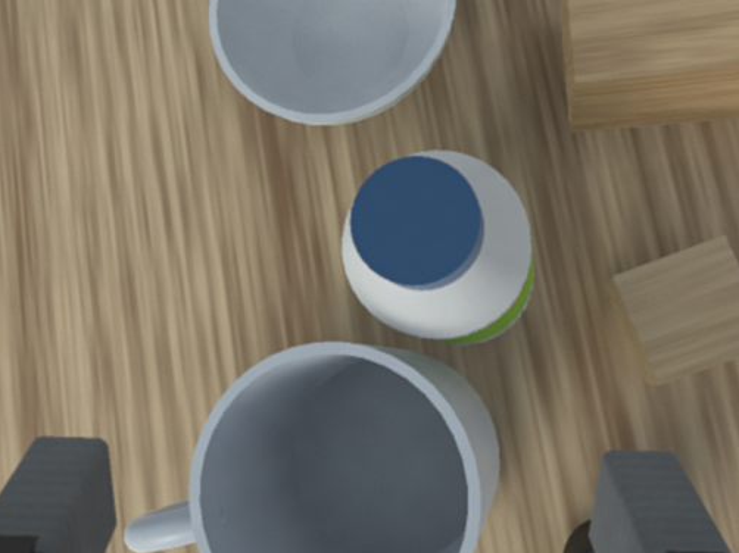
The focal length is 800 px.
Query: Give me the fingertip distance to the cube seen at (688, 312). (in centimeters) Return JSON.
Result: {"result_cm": 16}
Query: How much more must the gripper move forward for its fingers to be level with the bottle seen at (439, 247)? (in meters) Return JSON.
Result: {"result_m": 0.08}
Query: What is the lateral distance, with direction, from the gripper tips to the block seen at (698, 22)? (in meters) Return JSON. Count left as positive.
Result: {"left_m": -0.10}
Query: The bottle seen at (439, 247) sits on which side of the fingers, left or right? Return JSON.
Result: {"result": "right"}
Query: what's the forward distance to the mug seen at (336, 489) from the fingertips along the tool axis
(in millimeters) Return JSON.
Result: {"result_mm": 143}
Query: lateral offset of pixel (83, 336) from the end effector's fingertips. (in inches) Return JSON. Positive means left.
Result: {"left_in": 4}
